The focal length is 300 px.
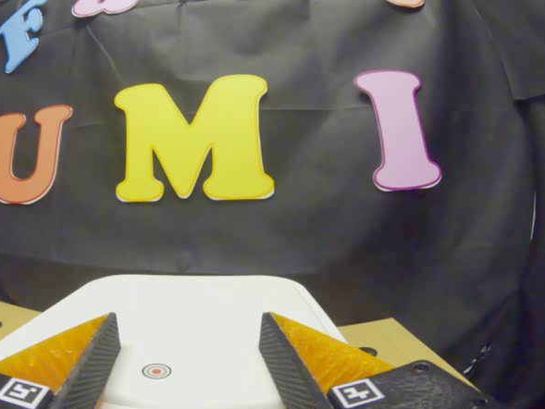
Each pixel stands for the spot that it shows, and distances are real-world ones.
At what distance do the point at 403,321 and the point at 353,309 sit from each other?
0.558 ft

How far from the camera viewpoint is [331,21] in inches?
24.00

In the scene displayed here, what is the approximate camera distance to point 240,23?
1.987 feet

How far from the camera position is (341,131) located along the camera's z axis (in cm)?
61.0

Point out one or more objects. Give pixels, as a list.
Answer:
- white bin lid [190, 398]

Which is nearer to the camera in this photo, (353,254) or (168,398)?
(168,398)

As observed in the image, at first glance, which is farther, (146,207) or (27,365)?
(146,207)

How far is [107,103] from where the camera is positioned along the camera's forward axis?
0.593 meters

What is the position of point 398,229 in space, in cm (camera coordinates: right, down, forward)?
(28.7, 6.3, 62.1)

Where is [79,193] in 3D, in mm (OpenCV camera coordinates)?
(-454, -28, 593)

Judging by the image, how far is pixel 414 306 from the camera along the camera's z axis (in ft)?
2.160

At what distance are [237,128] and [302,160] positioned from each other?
15.7cm

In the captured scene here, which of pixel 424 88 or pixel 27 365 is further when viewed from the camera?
pixel 424 88

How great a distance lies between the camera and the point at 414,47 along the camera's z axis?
1.903 feet

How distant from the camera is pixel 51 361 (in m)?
0.076

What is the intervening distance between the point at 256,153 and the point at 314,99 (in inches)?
7.50

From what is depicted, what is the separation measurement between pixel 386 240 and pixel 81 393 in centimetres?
64.1

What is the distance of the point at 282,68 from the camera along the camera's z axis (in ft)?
2.006
